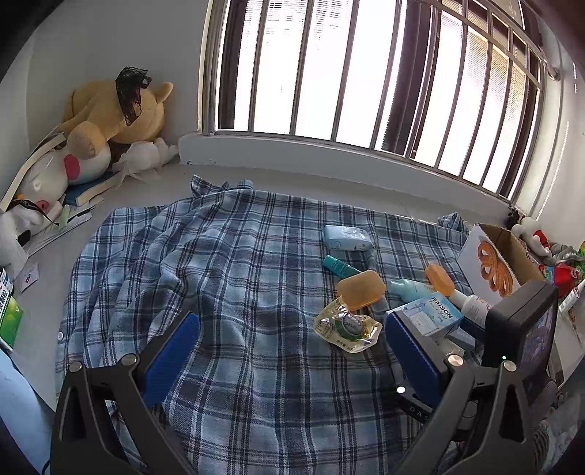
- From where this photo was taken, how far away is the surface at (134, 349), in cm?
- 17.6 cm.
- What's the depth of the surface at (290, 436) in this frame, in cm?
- 14.4 cm.
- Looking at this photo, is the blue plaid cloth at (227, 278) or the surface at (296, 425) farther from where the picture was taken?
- The blue plaid cloth at (227, 278).
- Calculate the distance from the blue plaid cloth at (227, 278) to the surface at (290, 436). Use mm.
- 199 mm.
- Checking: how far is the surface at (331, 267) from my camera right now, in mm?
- 312 mm.
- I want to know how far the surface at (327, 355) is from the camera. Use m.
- 0.211 m.
